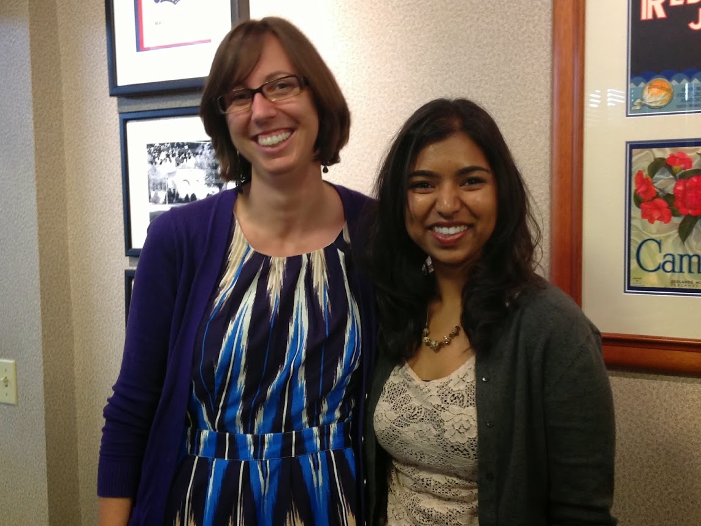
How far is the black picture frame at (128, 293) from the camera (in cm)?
158.6
